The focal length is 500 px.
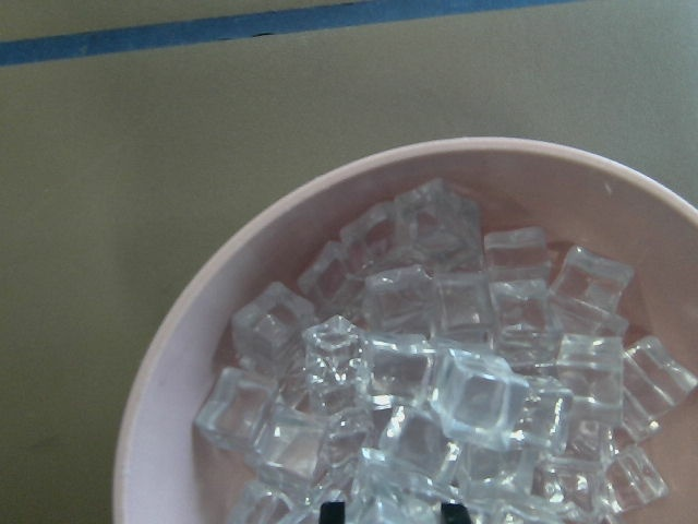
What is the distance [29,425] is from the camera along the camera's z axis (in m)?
0.228

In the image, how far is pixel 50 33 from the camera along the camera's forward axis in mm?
219

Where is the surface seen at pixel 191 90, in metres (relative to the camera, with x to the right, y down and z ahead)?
(-0.071, -0.076, 0.224)

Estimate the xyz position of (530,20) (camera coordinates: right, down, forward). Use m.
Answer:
(0.084, -0.111, 0.234)

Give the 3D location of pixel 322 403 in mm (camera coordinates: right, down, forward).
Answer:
(-10, 52, 184)

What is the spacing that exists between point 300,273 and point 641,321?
13.1 cm

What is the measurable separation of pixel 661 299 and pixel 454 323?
7.3 cm

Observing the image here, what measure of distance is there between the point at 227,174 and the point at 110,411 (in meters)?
0.120

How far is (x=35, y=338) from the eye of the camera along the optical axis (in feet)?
0.740

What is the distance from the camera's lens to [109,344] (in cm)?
22.8

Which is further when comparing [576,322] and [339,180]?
[576,322]

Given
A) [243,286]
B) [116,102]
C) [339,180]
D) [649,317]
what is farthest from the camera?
[116,102]

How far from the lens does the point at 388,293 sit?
183 millimetres

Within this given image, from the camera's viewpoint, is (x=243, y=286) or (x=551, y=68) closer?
(x=243, y=286)

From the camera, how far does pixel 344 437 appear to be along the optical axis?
7.23 inches

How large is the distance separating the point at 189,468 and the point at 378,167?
12.2 cm

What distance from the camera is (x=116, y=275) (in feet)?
0.744

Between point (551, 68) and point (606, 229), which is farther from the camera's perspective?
point (551, 68)

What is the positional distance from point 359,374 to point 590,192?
0.095m

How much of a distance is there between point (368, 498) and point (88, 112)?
196mm

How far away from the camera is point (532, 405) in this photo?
0.583 feet

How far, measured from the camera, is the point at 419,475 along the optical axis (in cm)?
17.5

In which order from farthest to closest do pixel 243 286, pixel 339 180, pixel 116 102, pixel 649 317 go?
pixel 116 102 > pixel 649 317 > pixel 243 286 > pixel 339 180
